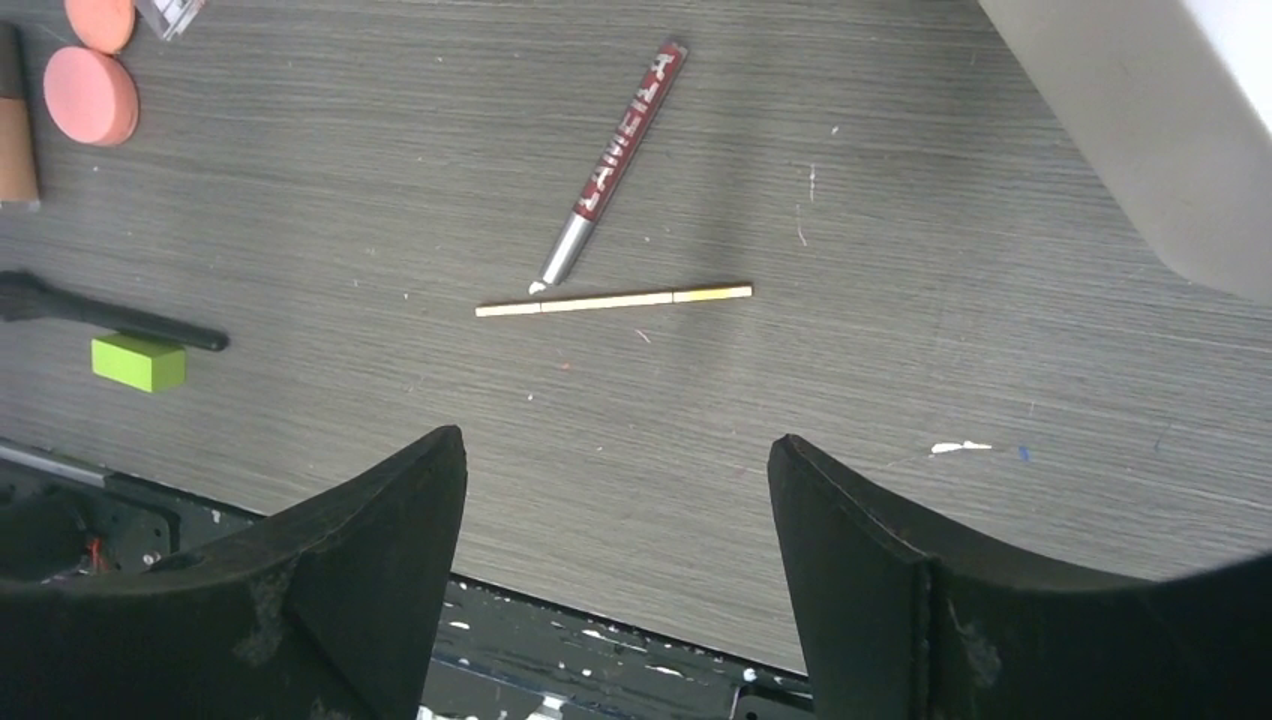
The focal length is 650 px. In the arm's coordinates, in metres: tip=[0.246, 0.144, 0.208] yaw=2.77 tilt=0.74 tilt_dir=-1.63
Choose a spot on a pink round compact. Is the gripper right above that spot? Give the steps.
Pink round compact: at (90, 90)
Going straight down, the gripper lands at: (725, 337)
Error right in the picture ≈ -0.381 m
Error up in the picture ≈ 0.141 m
Picture right, in the arm's axes = (cos(yaw), sin(yaw)) = (cos(2.77), sin(2.77)) = (-0.932, 0.363)
Picture up, in the arm's axes = (-sin(yaw), cos(yaw)) = (-0.363, -0.932)
Move = error right · picture right + error up · picture up = -0.381 · (-0.932, 0.363) + 0.141 · (-0.363, -0.932) = (0.304, -0.270) m
Goal = tip + move = (0.246, 0.144) + (0.304, -0.270) = (0.550, -0.126) m
Distance to move = √(0.304² + (-0.270)²) = 0.407 m
Lined up (within 0.02 m)? 0.407 ≥ 0.02, so no
